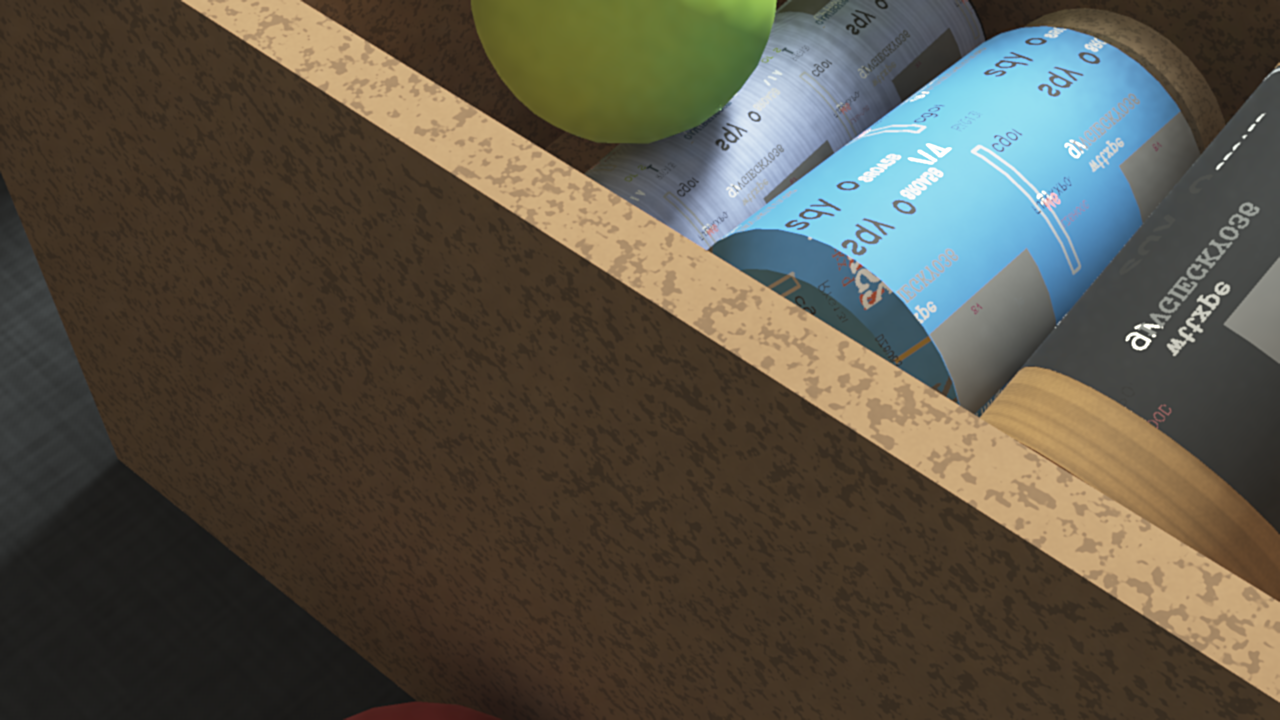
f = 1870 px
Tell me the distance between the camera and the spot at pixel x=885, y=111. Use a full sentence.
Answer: Relative to the camera, the spot at pixel x=885, y=111 sits at a depth of 47.7 cm.
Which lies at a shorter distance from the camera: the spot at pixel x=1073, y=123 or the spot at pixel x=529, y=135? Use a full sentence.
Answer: Of the spot at pixel x=1073, y=123 and the spot at pixel x=529, y=135, the one in front from the camera's view is the spot at pixel x=1073, y=123.
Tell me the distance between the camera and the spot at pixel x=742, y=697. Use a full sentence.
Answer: Measured from the camera, the spot at pixel x=742, y=697 is 33.8 cm away.
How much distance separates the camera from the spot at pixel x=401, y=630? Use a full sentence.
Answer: The distance between the lens and the spot at pixel x=401, y=630 is 45.0 cm.
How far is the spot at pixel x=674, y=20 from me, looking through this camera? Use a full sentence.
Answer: From the lens, the spot at pixel x=674, y=20 is about 41.1 cm away.
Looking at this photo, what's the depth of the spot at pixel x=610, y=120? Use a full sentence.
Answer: The z-distance from the camera to the spot at pixel x=610, y=120 is 42.9 cm.
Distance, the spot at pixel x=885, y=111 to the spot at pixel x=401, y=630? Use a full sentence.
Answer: The distance of the spot at pixel x=885, y=111 from the spot at pixel x=401, y=630 is about 17.8 cm.
